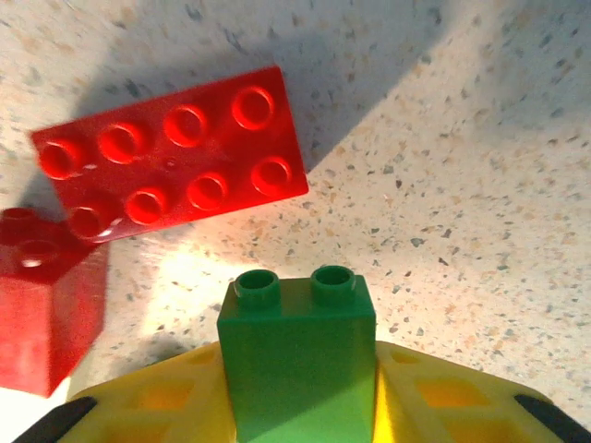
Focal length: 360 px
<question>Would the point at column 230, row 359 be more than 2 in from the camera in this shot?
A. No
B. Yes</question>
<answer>B</answer>
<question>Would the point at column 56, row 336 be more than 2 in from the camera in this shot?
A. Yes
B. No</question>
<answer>A</answer>
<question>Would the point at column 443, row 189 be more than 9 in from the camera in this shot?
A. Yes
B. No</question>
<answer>B</answer>
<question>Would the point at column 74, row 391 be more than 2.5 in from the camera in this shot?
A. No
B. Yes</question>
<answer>B</answer>
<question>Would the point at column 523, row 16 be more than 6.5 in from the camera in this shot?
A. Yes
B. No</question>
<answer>B</answer>
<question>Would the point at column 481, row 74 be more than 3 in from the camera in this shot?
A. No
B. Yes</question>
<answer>B</answer>
